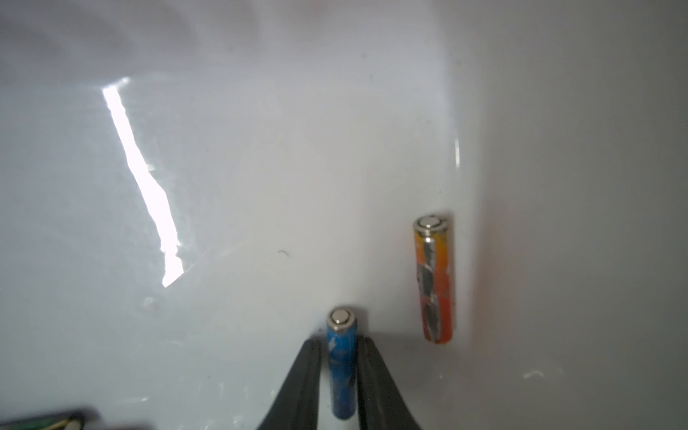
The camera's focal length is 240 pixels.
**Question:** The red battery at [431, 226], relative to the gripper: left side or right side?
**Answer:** right

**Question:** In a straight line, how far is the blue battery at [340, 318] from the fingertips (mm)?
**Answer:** 20

